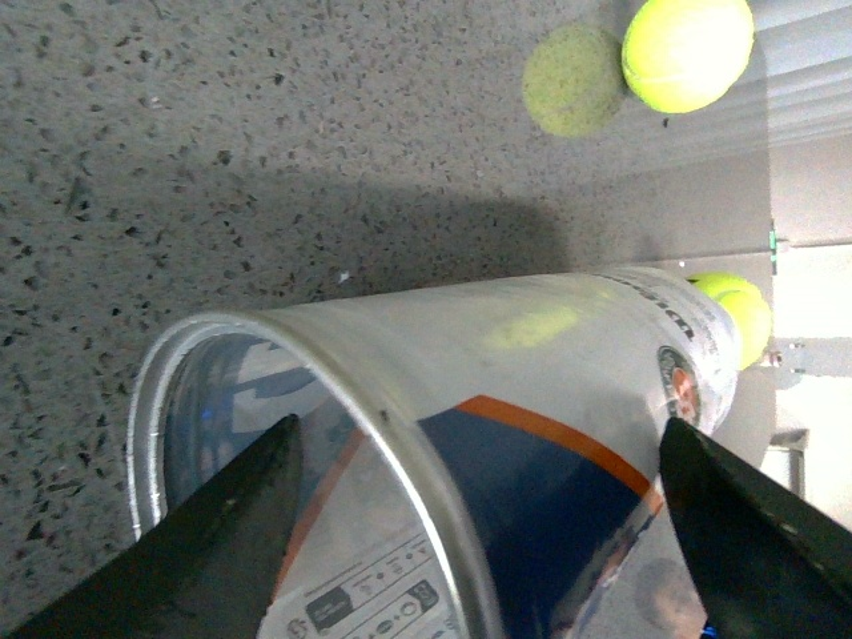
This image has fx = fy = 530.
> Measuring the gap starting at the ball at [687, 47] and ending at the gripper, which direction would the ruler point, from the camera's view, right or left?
Left.
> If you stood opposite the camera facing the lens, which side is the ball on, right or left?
Left.
